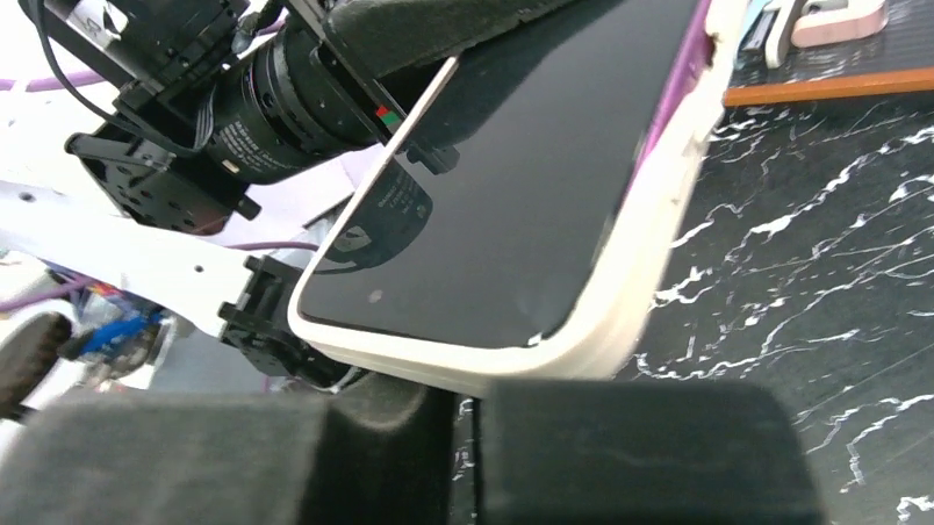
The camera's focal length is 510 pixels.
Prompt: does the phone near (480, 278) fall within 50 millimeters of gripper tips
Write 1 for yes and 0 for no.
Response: 0

